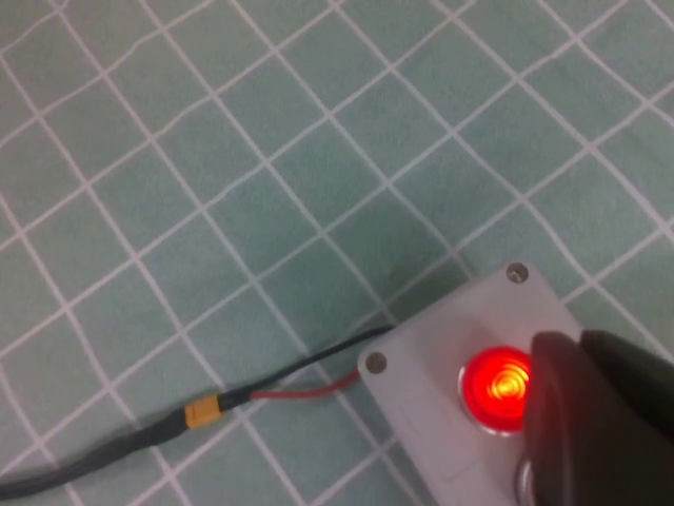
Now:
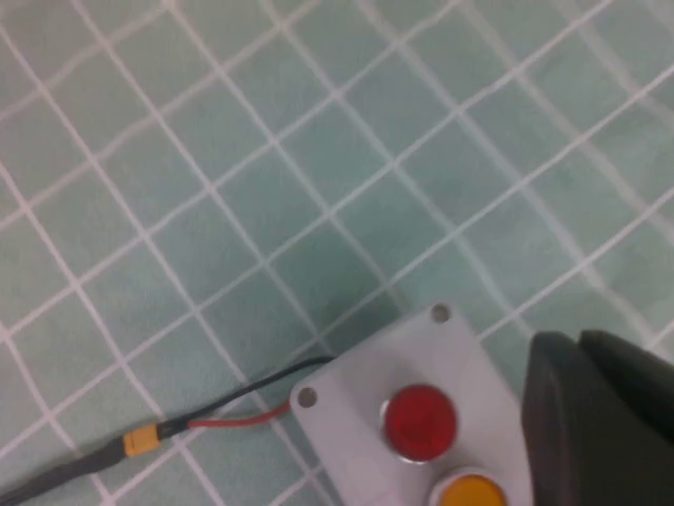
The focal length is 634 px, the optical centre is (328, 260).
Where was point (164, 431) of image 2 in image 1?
[226, 403]
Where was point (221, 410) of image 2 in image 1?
[283, 381]
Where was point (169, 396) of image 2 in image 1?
[229, 367]
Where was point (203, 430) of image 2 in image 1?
[265, 402]
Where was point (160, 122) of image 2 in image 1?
[217, 102]
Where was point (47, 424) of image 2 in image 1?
[108, 395]
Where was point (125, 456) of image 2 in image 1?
[187, 428]
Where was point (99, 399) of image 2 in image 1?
[160, 371]
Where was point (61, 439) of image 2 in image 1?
[121, 410]
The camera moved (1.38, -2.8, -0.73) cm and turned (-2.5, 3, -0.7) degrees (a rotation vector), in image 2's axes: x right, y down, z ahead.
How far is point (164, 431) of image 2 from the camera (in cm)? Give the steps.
In image 1: (226, 403)
Lens distortion: small
Corrected for the turn = (226, 403) rotated by (2.5, -3, 0.7) degrees = (191, 374)
Shift in y = 374 - 431 = -57 px
Pixels from centre = 374 - 260 = 114 px
Depth = (focal length * move down - pixels from centre * move ahead) / shift = (634 * (-2.8) - 114 * (-0.73)) / (-57) = (-1775.2 - (-83.22)) / (-57) = -1691.98 / (-57) = 29.7 cm
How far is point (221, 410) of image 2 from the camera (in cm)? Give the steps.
In image 1: (283, 381)
Lens distortion: small
Corrected for the turn = (283, 381) rotated by (2.5, -3, 0.7) degrees = (249, 352)
Shift in y = 352 - 410 = -58 px
Pixels from centre = 352 - 260 = 92 px
Depth = (focal length * move down - pixels from centre * move ahead) / shift = (634 * (-2.8) - 92 * (-0.73)) / (-58) = (-1775.2 - (-67.16)) / (-58) = -1708.04 / (-58) = 29.4 cm
